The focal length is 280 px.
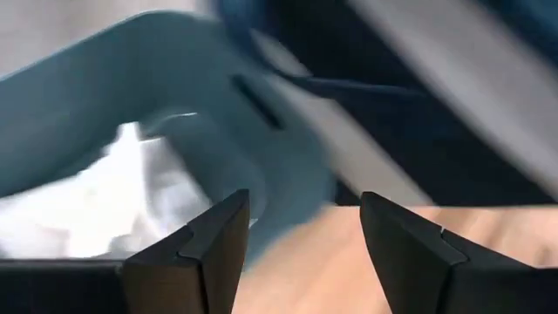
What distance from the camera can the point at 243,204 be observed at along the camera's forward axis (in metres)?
0.092

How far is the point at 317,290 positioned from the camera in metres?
0.296

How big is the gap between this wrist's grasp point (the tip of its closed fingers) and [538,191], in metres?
0.098

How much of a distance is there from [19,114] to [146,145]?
0.099m

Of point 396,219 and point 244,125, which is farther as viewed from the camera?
point 244,125

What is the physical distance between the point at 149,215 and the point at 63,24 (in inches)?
9.43

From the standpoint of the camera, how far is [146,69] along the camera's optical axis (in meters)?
0.224

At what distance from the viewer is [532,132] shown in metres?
0.104

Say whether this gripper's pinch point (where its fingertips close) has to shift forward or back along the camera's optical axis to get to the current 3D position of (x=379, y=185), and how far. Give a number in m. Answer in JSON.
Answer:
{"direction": "forward", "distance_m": 0.082}

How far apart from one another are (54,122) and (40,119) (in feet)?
0.034

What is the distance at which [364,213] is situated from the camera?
102 mm

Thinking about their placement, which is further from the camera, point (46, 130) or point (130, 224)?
point (130, 224)

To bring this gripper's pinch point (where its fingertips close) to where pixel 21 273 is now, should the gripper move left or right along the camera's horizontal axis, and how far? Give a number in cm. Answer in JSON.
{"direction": "left", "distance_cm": 4.3}

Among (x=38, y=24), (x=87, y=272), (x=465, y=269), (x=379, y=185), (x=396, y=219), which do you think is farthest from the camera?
(x=38, y=24)

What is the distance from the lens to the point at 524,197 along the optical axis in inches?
4.85

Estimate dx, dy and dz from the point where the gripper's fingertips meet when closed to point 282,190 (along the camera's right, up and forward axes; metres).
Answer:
(-0.009, -0.011, 0.172)

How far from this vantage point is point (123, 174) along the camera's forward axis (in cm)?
25.0

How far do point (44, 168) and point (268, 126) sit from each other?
0.185 metres

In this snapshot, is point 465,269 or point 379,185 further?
point 379,185

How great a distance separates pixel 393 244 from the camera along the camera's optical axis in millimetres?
81

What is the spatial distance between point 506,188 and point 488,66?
2.38 inches

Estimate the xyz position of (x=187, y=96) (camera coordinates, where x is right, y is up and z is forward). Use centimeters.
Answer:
(-9.2, 6.2, 27.6)

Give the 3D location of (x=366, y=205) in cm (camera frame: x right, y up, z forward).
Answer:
(3.0, -1.6, 9.9)

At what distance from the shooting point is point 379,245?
90 mm

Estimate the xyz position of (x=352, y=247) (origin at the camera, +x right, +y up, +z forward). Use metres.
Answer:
(0.081, -0.098, 0.318)

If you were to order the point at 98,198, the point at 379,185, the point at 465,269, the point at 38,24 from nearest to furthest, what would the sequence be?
the point at 465,269, the point at 379,185, the point at 98,198, the point at 38,24

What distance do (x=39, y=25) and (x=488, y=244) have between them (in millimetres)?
587
